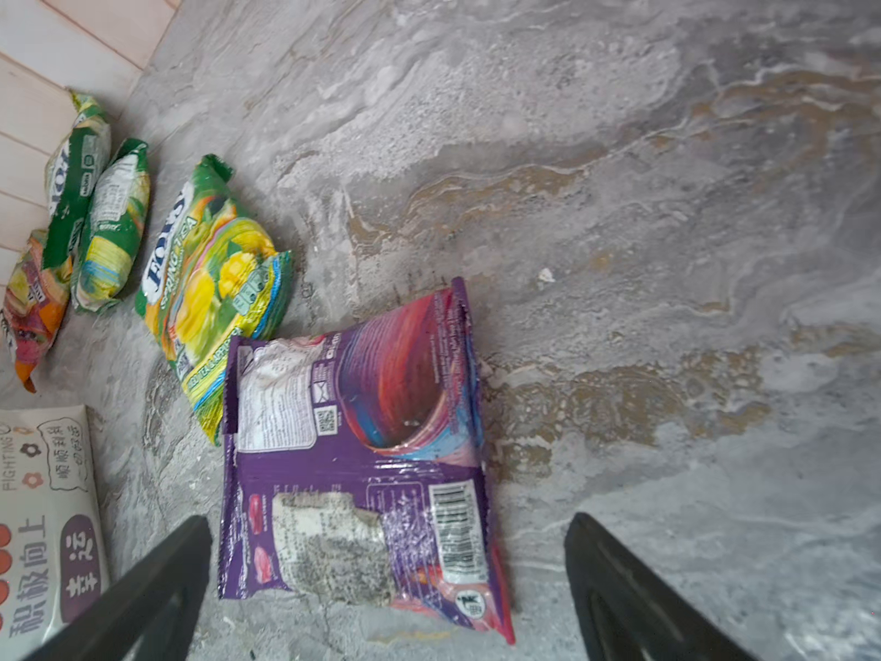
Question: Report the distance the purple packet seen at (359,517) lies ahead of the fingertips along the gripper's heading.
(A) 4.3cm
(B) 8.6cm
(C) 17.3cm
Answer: A

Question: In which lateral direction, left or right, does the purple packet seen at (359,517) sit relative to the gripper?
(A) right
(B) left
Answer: B

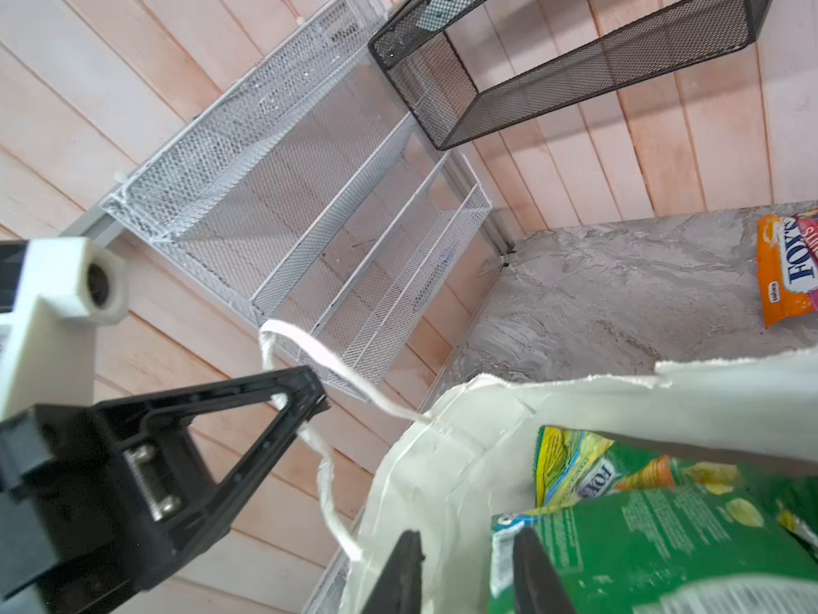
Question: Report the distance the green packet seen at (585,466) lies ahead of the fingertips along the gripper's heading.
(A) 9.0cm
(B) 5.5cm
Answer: A

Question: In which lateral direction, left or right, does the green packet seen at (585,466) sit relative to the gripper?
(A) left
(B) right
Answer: B

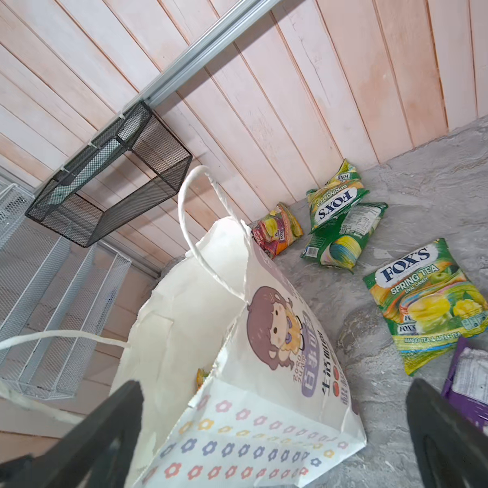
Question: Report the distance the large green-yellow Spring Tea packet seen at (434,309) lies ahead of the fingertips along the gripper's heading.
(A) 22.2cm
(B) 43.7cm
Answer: A

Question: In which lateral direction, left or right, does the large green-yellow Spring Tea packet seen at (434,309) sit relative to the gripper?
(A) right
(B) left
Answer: A

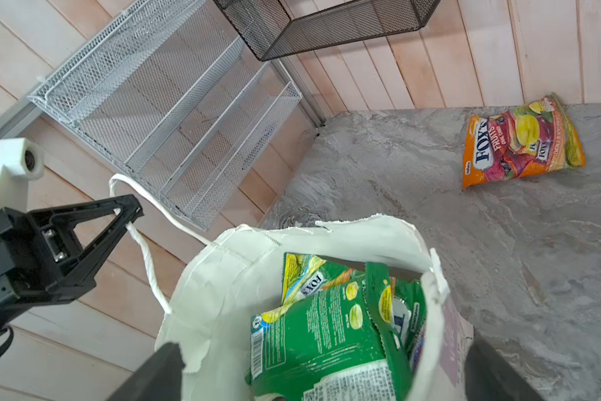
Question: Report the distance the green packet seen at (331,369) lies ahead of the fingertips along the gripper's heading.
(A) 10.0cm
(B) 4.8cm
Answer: A

